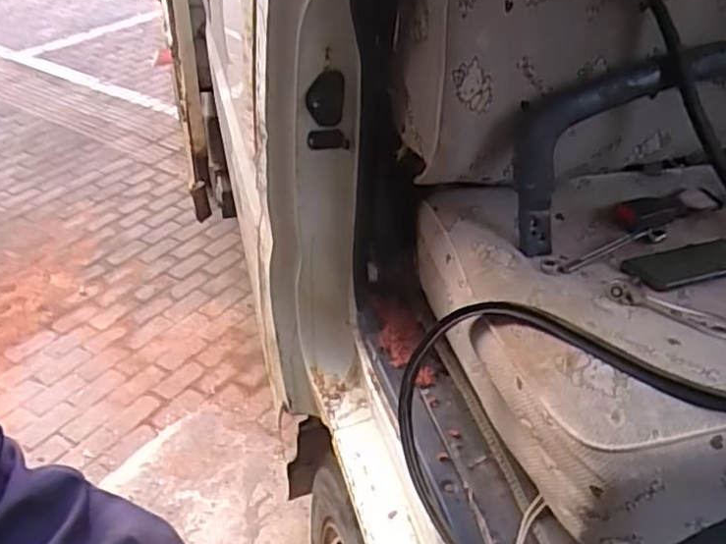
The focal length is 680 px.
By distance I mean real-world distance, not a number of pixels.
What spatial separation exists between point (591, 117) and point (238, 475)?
1.61 metres

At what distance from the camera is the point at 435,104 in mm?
835

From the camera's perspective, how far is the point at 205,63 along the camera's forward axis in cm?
218.6

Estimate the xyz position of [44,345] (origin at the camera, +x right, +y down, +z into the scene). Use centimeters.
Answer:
(-124.3, 29.3, 269.6)

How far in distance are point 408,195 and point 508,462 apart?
0.39 meters

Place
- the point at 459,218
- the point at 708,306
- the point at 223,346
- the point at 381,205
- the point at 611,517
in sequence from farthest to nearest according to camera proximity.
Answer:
the point at 223,346
the point at 381,205
the point at 459,218
the point at 708,306
the point at 611,517

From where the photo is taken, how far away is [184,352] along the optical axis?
261.8 centimetres

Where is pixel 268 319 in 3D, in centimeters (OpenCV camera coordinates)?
(-15.9, 8.4, 116.1)

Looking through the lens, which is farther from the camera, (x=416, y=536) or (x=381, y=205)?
(x=381, y=205)

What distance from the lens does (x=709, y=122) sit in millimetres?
902

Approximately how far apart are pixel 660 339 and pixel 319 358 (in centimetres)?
54.7

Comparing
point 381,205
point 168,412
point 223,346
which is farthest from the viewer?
point 223,346

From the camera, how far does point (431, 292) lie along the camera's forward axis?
0.91m

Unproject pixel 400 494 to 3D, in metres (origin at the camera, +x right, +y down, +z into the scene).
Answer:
(0.049, 0.291, 0.866)

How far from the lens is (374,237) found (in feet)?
3.44

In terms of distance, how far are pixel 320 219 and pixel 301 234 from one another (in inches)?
1.97

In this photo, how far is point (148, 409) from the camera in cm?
232.2

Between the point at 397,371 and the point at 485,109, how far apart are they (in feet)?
1.19

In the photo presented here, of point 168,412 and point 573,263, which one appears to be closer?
point 573,263

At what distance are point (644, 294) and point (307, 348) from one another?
528 millimetres

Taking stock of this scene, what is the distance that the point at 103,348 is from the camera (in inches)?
103.61

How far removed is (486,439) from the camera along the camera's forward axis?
81.1 centimetres

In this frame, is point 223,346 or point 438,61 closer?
point 438,61
